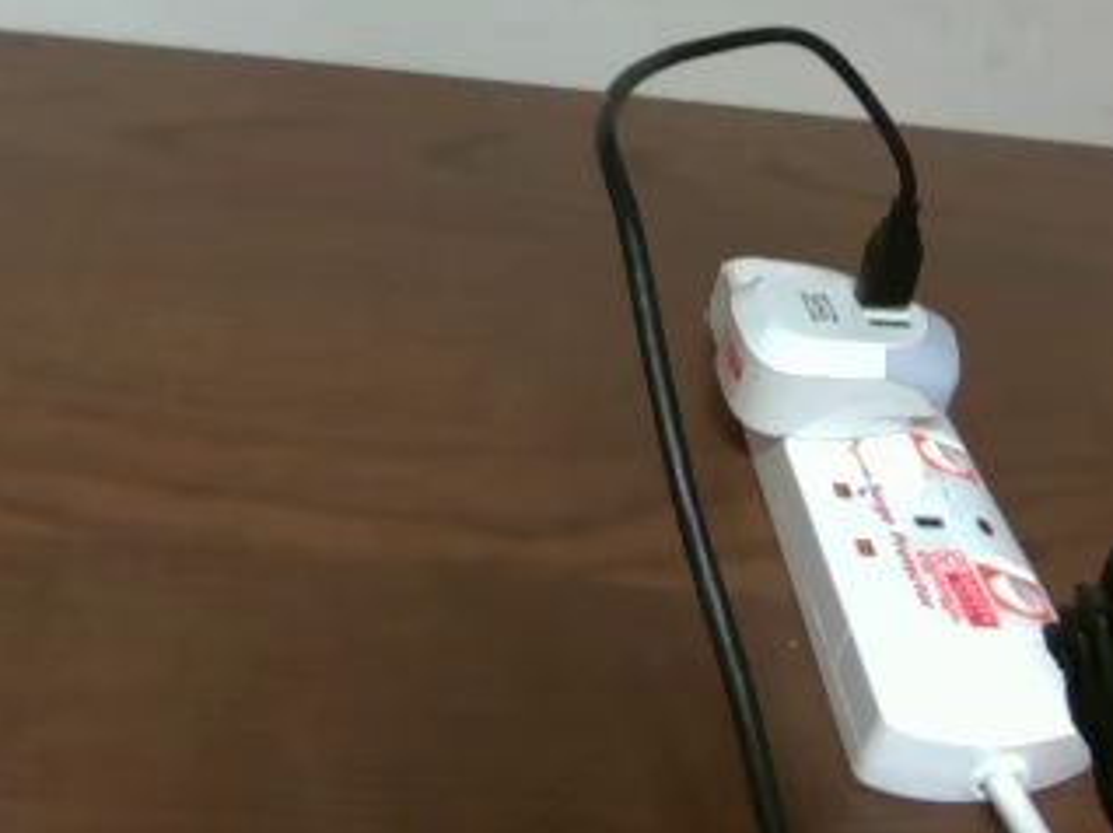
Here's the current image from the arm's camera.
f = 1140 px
Give the true size of the white adapter at [838, 369] along its longest axis. Give it in metres. No need to be exact.
approximately 0.16 m
Estimate depth: the white adapter at [838, 369]. Give it in metres. No need to be exact.
approximately 0.34 m
